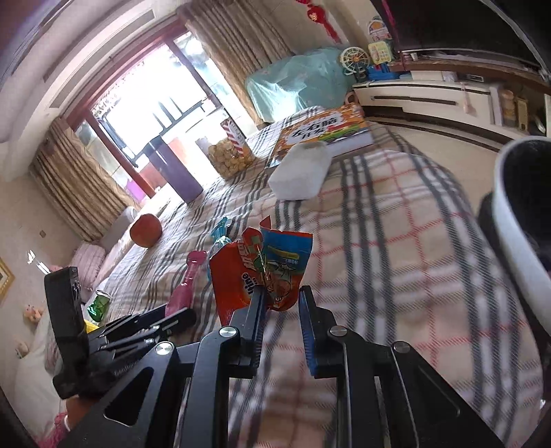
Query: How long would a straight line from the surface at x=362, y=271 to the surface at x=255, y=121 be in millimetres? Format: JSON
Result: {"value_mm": 2512}
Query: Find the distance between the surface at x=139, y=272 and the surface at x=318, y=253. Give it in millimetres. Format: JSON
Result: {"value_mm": 392}
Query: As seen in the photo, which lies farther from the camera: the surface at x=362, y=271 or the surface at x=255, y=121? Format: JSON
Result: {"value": "surface at x=255, y=121"}
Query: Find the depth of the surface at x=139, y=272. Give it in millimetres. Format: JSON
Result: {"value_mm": 375}
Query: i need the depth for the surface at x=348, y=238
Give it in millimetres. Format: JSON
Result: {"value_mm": 158}
